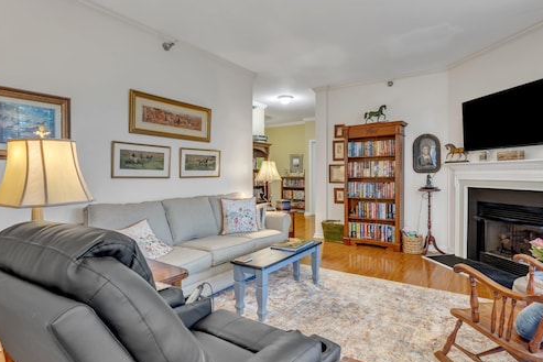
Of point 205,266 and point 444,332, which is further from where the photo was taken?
point 205,266

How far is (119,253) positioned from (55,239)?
187 mm

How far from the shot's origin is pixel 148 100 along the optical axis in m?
3.36

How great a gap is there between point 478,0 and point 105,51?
11.3ft

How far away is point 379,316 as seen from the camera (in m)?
2.47

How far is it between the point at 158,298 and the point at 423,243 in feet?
14.8

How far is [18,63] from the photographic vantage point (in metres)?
2.46

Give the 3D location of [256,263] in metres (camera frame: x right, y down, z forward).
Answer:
(-0.12, 0.67, 2.49)

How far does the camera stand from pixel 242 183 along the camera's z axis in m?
4.60

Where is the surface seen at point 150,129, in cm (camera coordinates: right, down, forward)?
(-129, -56, 339)

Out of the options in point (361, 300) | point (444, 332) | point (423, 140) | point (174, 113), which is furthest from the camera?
point (423, 140)

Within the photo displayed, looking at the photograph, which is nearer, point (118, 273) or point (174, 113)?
point (118, 273)

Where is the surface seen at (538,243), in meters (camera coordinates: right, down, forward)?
(1.66, 0.39, 1.82)

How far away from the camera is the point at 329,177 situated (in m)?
5.42

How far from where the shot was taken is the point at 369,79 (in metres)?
4.87

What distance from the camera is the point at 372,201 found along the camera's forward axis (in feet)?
15.9

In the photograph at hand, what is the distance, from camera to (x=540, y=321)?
136cm

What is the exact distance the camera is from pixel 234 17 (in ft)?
9.94

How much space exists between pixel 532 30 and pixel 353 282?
3.21 metres

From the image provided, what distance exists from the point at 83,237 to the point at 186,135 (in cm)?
312

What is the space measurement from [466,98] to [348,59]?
1633 millimetres

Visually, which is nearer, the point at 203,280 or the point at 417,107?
the point at 203,280

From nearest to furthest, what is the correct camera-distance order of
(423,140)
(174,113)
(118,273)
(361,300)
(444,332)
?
(118,273), (444,332), (361,300), (174,113), (423,140)
